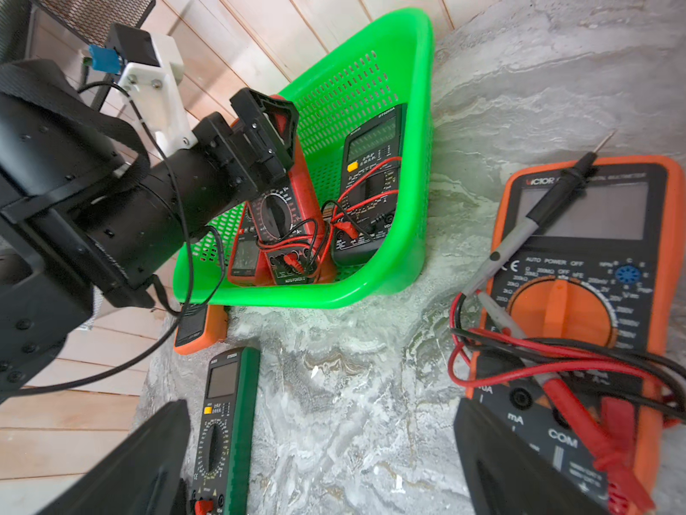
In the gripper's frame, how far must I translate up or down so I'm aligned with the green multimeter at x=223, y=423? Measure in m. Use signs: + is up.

-0.234

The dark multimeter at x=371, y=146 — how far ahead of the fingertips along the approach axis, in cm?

26.7

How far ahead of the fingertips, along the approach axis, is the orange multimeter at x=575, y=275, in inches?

2.9

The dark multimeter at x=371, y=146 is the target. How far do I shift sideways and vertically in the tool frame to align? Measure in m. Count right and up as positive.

(0.048, 0.045)

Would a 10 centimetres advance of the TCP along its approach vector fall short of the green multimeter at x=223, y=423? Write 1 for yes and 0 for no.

1

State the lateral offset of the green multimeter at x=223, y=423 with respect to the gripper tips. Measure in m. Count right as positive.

-0.122

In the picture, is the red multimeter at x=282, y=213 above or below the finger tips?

above

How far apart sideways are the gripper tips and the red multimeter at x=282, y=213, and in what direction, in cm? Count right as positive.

-4.7

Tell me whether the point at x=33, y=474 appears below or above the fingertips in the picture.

below

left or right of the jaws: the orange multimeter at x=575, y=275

right

